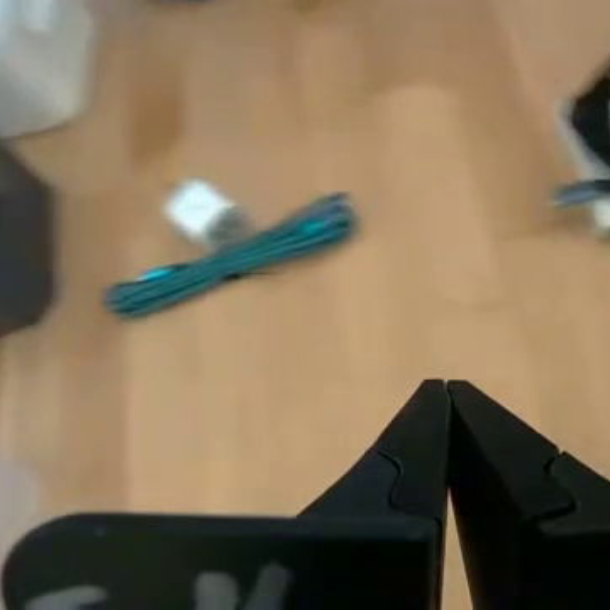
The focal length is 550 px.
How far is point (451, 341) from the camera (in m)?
0.303
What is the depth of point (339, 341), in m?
0.317
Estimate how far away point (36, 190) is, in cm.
38.7
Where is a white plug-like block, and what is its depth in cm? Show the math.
Pixel: (202, 212)
Edge pixels: (176, 192), (236, 241)
Apparent size = sqrt((236 - 176)^2 + (241 - 192)^2) = 77 px
True size ≈ 4.7 cm
Depth = focal length * true size / apparent size = 550 * 4.7 / 77 = 33.6 cm
